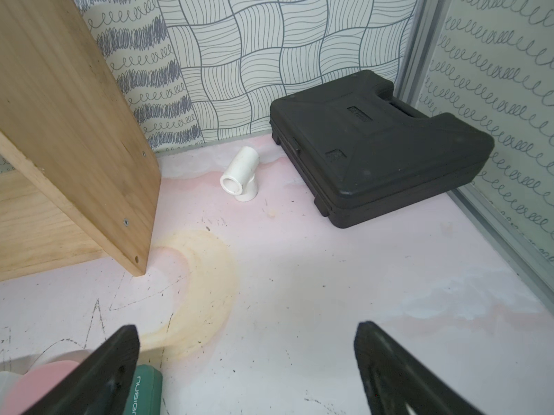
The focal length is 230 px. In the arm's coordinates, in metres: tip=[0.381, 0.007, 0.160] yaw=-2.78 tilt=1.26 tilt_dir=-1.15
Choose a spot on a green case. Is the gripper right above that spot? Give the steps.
Green case: pixel (144, 396)
Spot straight below the gripper: (273, 397)
Gap right in the image ≈ -0.105 m
Gap up in the image ≈ -0.002 m
Image right, in the arm's axes = (cos(yaw), sin(yaw)) = (cos(-2.78), sin(-2.78)) = (-0.935, -0.354)
Image up, in the arm's axes = (-sin(yaw), cos(yaw)) = (0.354, -0.935)
Move = gap right * image right + gap up * image up = -0.105 * (-0.935, -0.354) + (-0.002) * (0.354, -0.935) = (0.097, 0.039) m
New position = tip + move = (0.381, 0.007) + (0.097, 0.039) = (0.478, 0.046) m
Length of the move = sqrt(0.097^2 + 0.039^2) = 0.105 m
Lined up (within 0.02 m)? 0.105 >= 0.02, so no
